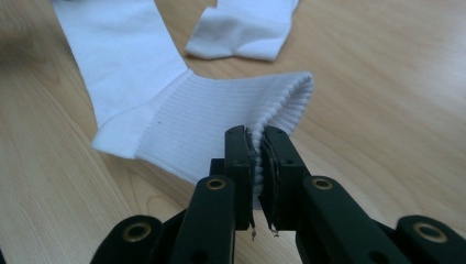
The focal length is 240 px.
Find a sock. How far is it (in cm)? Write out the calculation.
Pixel: (242, 30)
Endpoints: (193, 30), (289, 30)
Size in pixels = 289 - 193 = 96 px
Real size: about 9.4 cm
Distance = focal length * real size / size in pixels = 240 * 9.4 / 96 = 23.5 cm
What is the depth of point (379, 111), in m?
0.197
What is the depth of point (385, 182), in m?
0.170
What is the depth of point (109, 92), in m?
0.193
